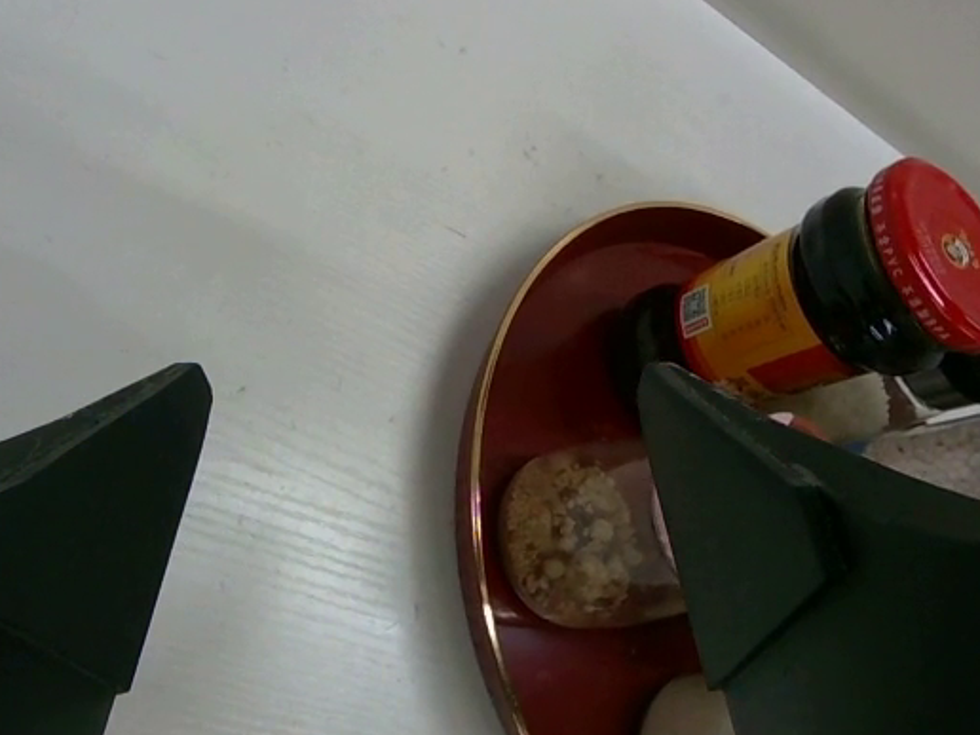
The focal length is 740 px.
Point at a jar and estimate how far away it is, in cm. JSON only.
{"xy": [585, 563], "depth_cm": 24.1}
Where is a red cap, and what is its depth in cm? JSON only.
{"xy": [941, 251], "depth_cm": 22.4}
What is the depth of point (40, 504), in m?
0.091
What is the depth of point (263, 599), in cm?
22.4
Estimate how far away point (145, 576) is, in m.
0.121
